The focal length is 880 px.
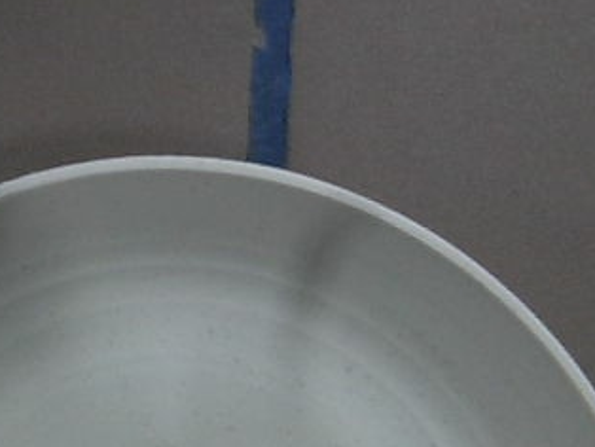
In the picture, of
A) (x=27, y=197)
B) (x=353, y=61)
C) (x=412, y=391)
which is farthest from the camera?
(x=353, y=61)

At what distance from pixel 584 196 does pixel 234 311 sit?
0.087 meters

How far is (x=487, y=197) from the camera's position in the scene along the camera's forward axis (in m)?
0.213

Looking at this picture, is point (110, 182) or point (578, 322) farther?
point (578, 322)

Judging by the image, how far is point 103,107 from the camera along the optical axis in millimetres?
204

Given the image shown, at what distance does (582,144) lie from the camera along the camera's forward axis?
0.716ft

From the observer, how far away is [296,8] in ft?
0.704

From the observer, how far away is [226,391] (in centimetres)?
19.2

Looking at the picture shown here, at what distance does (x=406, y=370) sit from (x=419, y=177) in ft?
0.153

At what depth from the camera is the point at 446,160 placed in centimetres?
21.3

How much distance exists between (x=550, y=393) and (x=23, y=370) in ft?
0.361

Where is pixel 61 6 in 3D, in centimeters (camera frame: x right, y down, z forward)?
(-5.5, -5.1, 20.7)

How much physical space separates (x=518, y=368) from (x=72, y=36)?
0.405 feet

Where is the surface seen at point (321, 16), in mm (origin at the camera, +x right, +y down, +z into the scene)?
(5, -48, 215)

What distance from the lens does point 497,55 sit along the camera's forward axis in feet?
0.719

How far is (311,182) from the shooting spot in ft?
0.596

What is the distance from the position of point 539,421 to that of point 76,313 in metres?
0.099

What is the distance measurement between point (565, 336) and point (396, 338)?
44 mm

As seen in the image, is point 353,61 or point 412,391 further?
point 353,61

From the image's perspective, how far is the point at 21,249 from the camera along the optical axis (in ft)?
0.586

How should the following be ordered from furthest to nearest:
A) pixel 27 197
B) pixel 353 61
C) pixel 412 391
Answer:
pixel 353 61, pixel 412 391, pixel 27 197

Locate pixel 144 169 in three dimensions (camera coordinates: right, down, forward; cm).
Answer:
(-3.1, -1.1, 17.7)

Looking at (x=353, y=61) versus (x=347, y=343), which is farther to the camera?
(x=353, y=61)
